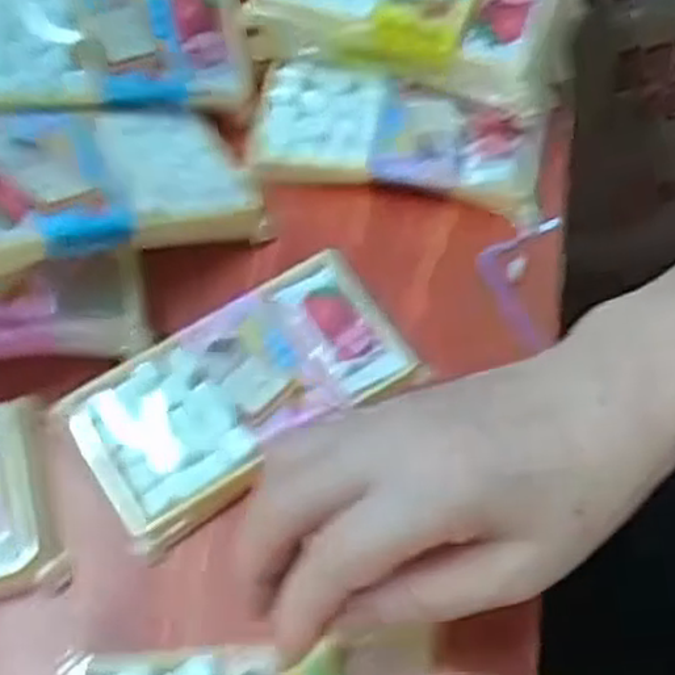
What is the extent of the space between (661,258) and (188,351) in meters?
0.563

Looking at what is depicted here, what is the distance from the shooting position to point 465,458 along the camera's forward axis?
27.1 cm

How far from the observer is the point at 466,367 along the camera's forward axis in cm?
39.9

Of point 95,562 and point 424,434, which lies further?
point 95,562

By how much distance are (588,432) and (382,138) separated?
20.2cm

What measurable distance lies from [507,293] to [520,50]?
10.7 cm

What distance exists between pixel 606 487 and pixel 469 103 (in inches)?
8.83

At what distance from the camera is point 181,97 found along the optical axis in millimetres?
437

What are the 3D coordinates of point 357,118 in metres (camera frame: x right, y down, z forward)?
(0.010, -0.097, 0.442)

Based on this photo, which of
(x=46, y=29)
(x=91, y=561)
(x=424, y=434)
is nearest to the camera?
(x=424, y=434)

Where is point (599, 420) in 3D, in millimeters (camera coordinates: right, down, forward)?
(80, 26, 283)

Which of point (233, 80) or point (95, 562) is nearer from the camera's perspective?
point (95, 562)

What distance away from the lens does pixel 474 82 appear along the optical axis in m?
0.438

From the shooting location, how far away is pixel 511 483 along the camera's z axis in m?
0.268

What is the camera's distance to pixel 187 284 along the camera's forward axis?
416 millimetres

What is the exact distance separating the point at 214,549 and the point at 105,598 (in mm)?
44

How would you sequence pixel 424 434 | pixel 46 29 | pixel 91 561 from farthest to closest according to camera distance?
pixel 46 29 → pixel 91 561 → pixel 424 434

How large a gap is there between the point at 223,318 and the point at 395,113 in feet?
0.422

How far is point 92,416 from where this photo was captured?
14.71 inches

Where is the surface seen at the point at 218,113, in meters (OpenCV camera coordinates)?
(-0.053, -0.100, 0.446)

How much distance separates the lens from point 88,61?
0.422m

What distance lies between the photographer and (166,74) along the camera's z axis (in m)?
0.436
